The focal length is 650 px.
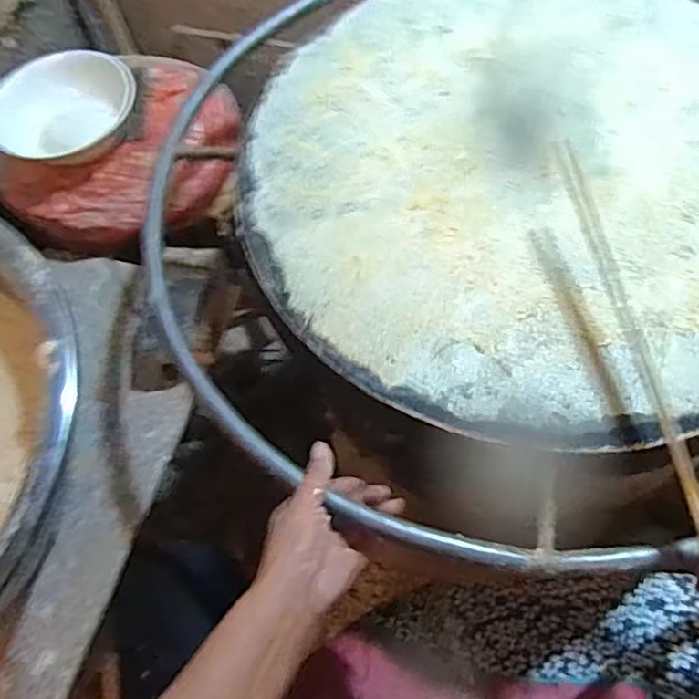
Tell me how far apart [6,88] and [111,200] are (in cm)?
18.9

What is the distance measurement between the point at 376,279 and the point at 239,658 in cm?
32.6

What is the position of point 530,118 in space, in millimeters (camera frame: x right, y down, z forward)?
(196, -247, 660)

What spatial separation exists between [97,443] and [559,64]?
0.688 meters

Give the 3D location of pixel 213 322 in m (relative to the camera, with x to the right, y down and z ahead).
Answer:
(-0.155, -0.034, 0.811)

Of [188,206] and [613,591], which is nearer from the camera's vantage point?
[613,591]

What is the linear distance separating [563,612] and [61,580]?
524mm

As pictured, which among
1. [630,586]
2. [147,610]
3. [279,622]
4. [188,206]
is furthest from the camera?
[188,206]

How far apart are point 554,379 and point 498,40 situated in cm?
42.3

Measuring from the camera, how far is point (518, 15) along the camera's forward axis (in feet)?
2.367

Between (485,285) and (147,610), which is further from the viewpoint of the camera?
(147,610)

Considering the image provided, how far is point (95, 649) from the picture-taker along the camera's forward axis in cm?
71.4

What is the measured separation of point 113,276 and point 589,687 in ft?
2.447

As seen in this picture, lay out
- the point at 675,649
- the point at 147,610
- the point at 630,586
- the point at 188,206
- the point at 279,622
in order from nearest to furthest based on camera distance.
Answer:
1. the point at 279,622
2. the point at 675,649
3. the point at 630,586
4. the point at 147,610
5. the point at 188,206

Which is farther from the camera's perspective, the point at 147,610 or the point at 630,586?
the point at 147,610

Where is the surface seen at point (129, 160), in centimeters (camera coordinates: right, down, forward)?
(-29.8, -26.7, 95.1)

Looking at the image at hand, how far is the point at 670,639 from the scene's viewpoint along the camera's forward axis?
52.2 cm

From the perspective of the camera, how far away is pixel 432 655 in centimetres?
68.4

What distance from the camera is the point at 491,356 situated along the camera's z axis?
555mm

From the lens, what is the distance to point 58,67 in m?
0.894

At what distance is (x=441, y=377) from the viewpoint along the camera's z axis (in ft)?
1.816

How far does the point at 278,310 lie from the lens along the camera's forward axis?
607mm

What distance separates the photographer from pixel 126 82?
0.906m
